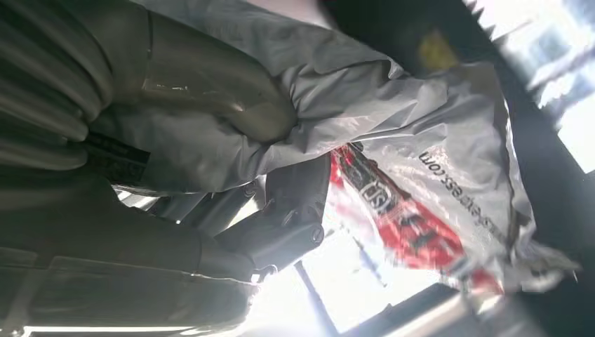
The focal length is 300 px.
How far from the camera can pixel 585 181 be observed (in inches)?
13.59

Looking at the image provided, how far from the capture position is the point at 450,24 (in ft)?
1.18

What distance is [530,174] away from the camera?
0.35 m

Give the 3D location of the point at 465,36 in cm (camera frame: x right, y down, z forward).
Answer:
(20.3, -16.4, 36.0)

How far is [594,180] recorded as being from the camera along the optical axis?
0.34 metres

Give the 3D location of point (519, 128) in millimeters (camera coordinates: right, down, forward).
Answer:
(263, -52, 353)

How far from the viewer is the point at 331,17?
37.1cm

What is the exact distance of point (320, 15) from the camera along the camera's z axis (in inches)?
14.54

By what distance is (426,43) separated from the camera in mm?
364

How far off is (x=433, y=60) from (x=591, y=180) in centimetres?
22.7

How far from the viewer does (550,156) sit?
1.144 ft

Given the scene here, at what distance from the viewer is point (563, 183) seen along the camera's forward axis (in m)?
0.35

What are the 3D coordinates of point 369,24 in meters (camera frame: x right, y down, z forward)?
(0.090, -0.182, 0.370)
